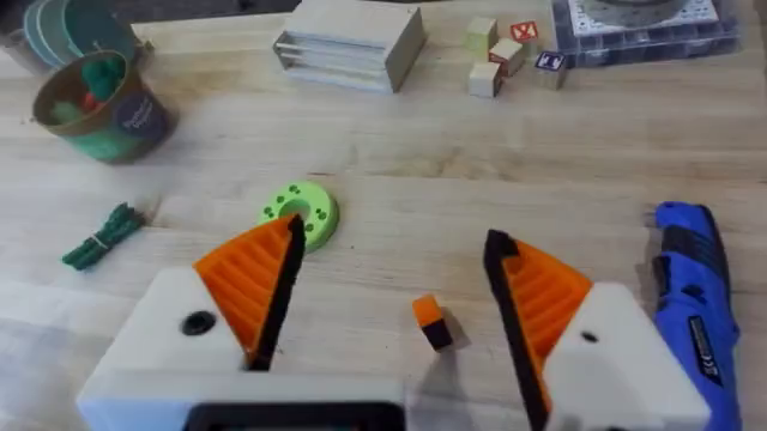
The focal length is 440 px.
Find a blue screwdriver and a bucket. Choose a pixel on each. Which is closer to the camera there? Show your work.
Blue screwdriver: pixel (698, 304), depth ≈ 33.4 cm
Bucket: pixel (106, 105), depth ≈ 53.9 cm
Comparison: 33.4 < 53.9
Answer: blue screwdriver
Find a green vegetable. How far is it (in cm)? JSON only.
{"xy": [103, 235], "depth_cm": 53.5}
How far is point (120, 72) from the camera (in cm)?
57.9
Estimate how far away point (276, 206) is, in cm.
49.8
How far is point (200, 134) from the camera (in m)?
0.620
